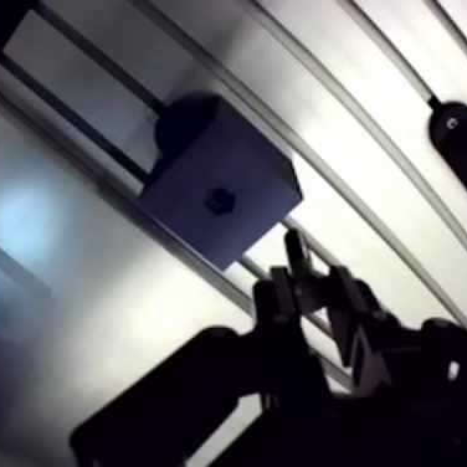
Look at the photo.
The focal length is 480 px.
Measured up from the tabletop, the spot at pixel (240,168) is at 6.7 centimetres.
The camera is 34.0 centimetres above the tabletop.
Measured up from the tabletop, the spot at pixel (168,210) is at 6.7 centimetres.
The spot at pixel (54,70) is 0.0 centimetres above the tabletop.
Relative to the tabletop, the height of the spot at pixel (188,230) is 6.7 centimetres.
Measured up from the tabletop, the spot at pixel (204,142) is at 6.8 centimetres.
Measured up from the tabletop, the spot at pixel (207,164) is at 6.7 centimetres.
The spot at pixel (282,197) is 6.7 centimetres above the tabletop.
